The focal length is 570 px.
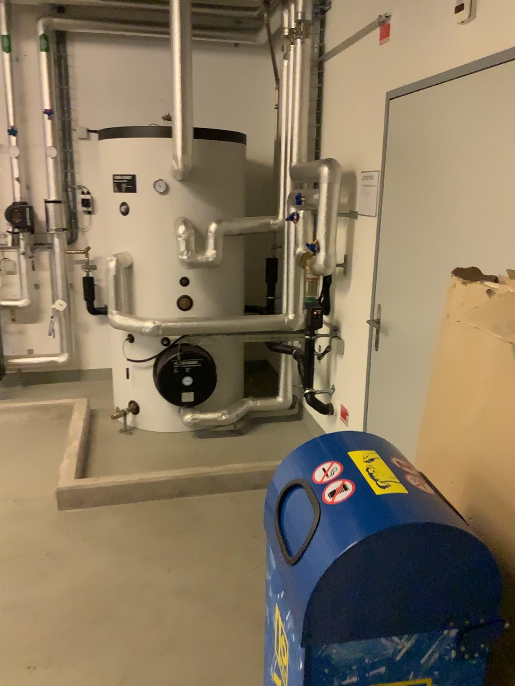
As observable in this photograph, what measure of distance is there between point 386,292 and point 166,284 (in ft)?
5.04

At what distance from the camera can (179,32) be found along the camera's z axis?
310 centimetres

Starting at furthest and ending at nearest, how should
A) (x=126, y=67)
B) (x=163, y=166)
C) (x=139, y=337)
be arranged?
1. (x=126, y=67)
2. (x=139, y=337)
3. (x=163, y=166)

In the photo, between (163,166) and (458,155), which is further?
(163,166)

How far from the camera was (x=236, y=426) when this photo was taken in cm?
395

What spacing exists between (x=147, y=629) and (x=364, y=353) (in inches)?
63.5

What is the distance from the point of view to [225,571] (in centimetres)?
247

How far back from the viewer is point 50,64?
407 cm

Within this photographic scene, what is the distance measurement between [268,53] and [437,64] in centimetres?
277

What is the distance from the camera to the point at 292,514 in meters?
1.14

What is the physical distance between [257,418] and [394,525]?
311 centimetres

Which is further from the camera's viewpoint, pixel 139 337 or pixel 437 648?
pixel 139 337

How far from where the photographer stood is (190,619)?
2193 mm

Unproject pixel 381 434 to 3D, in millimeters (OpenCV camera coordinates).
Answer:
(600, 476, 2754)

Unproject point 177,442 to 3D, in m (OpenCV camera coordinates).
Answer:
(-0.52, 0.70, 3.73)

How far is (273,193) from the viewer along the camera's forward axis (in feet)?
15.7

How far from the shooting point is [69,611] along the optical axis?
2232 mm

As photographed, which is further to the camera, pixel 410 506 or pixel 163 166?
pixel 163 166

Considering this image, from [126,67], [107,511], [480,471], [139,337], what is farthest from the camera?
[126,67]

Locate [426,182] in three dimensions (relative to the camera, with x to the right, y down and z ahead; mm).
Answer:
(660, -595, 2219)

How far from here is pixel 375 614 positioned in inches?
40.4

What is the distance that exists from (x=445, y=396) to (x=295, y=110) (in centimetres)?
259

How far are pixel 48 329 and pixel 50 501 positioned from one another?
1854mm
